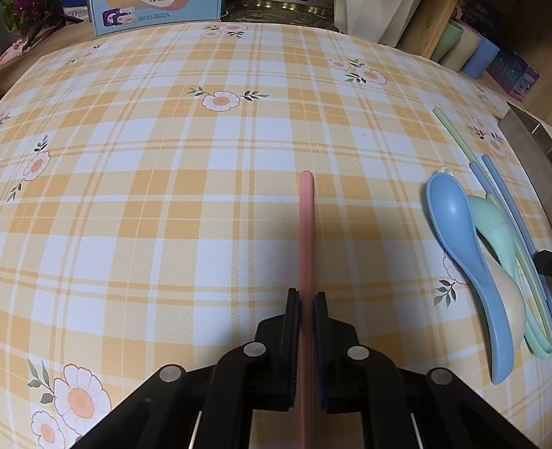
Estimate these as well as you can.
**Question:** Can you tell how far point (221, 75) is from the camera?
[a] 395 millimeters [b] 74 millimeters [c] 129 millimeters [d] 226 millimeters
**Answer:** d

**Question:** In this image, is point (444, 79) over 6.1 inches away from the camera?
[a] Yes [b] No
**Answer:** a

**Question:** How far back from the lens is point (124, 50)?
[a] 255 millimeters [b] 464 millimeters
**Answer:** a

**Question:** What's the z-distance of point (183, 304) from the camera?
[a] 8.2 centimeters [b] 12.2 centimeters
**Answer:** b

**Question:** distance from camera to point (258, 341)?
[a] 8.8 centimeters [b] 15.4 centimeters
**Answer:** a

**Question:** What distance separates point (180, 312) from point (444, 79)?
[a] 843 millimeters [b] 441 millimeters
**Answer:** b

